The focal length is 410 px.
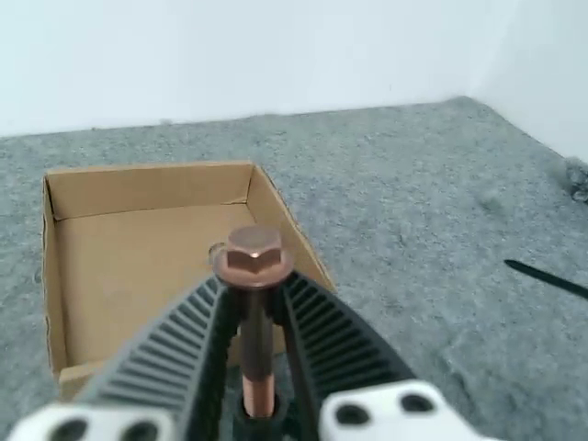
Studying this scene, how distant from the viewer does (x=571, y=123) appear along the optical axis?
55.6cm

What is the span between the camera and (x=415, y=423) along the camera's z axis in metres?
0.070

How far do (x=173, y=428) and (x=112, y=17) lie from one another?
36.3 cm

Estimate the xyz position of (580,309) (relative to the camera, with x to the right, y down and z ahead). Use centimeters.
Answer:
(23.7, 7.2, 34.3)

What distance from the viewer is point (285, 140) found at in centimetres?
45.3

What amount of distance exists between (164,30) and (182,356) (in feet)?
1.171

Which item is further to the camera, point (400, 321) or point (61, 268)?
point (400, 321)

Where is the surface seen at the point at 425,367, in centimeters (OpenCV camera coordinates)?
(8.5, 9.3, 26.9)

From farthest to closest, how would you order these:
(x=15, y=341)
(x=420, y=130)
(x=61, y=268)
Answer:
(x=420, y=130), (x=61, y=268), (x=15, y=341)

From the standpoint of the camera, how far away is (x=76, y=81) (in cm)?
35.9

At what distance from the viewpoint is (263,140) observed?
0.444 meters

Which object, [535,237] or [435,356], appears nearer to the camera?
[435,356]

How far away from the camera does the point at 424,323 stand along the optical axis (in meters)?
0.296

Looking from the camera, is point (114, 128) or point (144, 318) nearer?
point (144, 318)

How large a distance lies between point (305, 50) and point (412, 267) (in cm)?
27.1

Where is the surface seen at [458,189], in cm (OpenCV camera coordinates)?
(17.9, -3.5, 45.0)

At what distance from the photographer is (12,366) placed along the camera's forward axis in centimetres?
21.5

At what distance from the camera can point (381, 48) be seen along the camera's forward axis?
51.7 centimetres

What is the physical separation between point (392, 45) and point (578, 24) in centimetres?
23.9

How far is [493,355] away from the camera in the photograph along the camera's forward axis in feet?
0.941

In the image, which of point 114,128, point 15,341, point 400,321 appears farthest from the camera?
point 114,128

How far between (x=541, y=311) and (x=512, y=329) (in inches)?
1.62

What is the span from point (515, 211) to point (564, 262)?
73 mm
